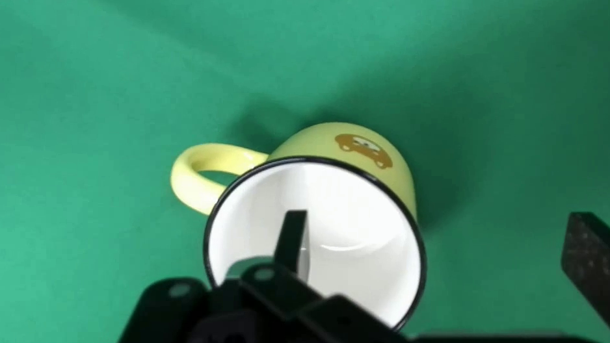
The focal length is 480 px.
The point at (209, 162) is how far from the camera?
247 millimetres

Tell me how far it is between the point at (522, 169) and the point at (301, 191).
122 millimetres

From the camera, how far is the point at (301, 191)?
265 millimetres

